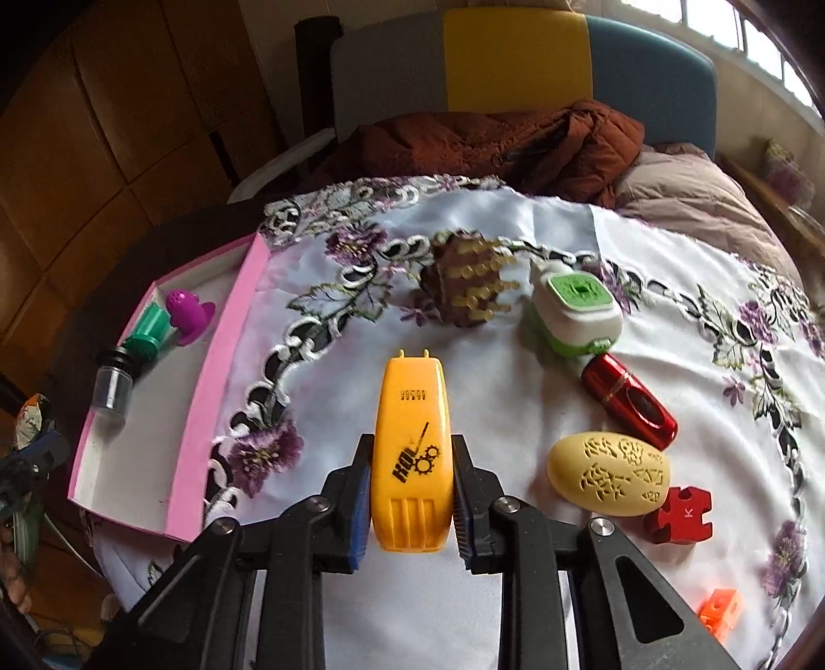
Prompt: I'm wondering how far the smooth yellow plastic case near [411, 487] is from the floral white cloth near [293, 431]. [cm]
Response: 12.1

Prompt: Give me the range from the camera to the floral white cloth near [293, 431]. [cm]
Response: 18.6

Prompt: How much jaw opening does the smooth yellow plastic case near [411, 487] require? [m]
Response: 0.024

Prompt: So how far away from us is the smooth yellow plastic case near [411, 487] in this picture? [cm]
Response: 9.0

